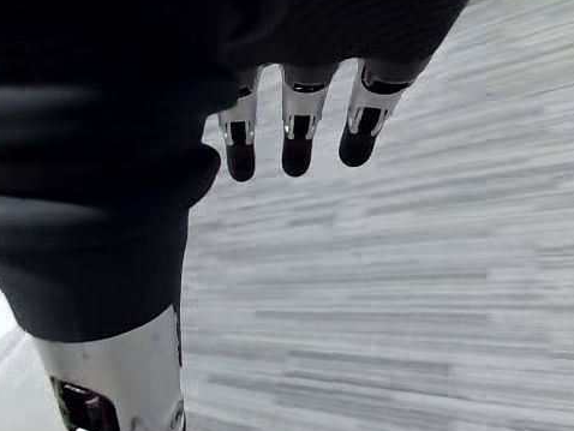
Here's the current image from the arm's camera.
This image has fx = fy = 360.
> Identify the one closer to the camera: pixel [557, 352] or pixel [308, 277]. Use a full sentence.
Between pixel [557, 352] and pixel [308, 277], the lens is nearest to pixel [557, 352].
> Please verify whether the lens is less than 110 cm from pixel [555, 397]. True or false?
True
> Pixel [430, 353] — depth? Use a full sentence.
Along the camera's viewing axis, pixel [430, 353] is 68.3 cm out.
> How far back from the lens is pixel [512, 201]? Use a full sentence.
Pixel [512, 201] lies at roughly 89.7 cm from the camera.
